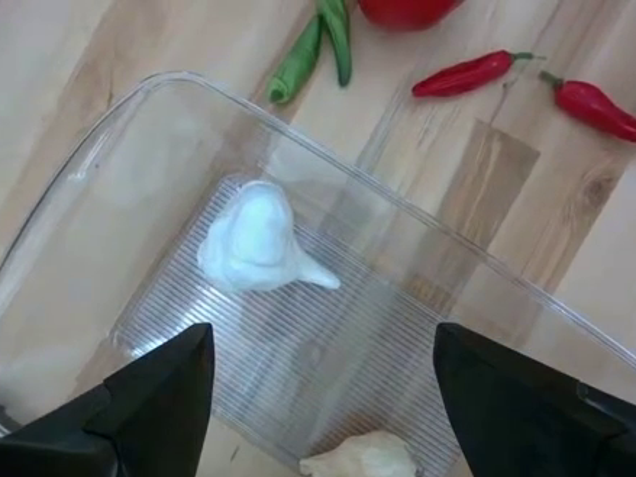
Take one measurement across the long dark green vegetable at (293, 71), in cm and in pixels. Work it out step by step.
Real size ~ 4.8 cm
Endpoints: (273, 102), (321, 31)
Apparent size = sqrt((321 - 273)**2 + (102 - 31)**2) = 86 px
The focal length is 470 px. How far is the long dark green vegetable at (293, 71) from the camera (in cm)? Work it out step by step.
Depth = focal length * real size / apparent size = 470 * 4.8 / 86 = 26.2 cm
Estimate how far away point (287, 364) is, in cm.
26.9
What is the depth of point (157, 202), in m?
0.277
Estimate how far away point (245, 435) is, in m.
0.271
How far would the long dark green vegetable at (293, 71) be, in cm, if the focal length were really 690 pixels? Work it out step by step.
Depth = focal length * real size / apparent size = 690 * 4.8 / 86 = 38.5 cm
